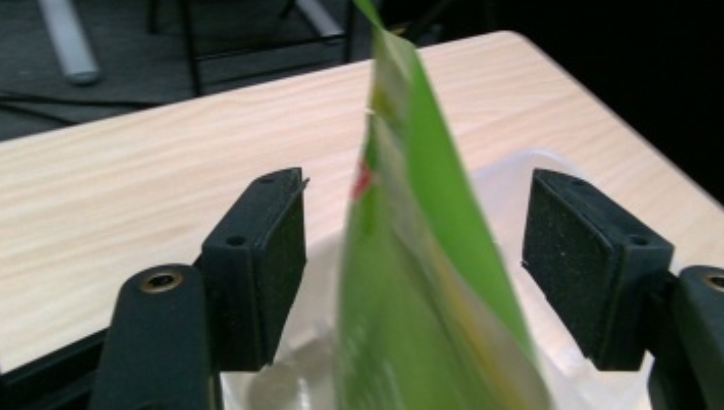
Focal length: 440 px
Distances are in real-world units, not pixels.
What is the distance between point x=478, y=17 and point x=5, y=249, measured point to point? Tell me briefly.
Around 55.4 inches.

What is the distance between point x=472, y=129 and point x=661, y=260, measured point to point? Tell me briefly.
Around 14.3 inches.

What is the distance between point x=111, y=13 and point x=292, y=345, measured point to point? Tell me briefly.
Around 62.3 inches.

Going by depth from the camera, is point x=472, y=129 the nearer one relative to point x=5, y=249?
No.

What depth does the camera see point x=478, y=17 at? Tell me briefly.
I'd estimate 54.7 inches.

